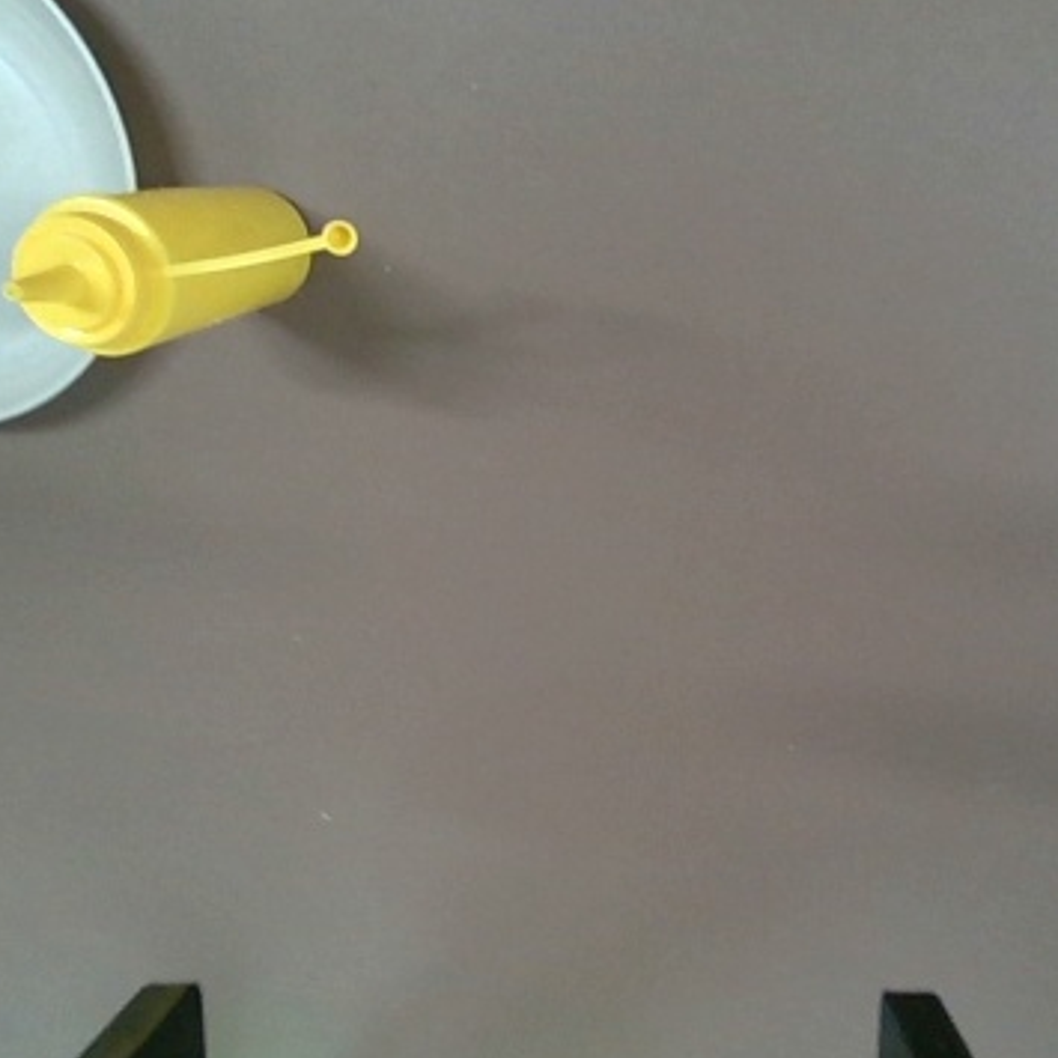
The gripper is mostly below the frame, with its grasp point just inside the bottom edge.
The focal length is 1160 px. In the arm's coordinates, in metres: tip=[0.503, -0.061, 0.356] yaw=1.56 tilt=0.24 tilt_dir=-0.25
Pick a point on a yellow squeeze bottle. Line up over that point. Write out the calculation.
Yellow squeeze bottle: pixel (147, 266)
Spot straight below the gripper: (640, 451)
Offset right in the picture ~ -0.142 m
Offset up in the picture ~ 0.088 m
Picture right, in the arm's axes = (cos(yaw), sin(yaw)) = (cos(1.56), sin(1.56)) = (0.011, 1.000)
Picture up, in the arm's axes = (-sin(yaw), cos(yaw)) = (-1.000, 0.011)
Move = offset right * picture right + offset up * picture up = -0.142 * (0.011, 1.000) + 0.088 * (-1.000, 0.011) = (-0.090, -0.141) m
Goal = tip + move = (0.503, -0.061) + (-0.090, -0.141) = (0.413, -0.202) m
Length of the move = sqrt((-0.090)**2 + (-0.141)**2) = 0.167 m
Lined up before the move (within 0.02 m)? 0.167 >= 0.02, so no
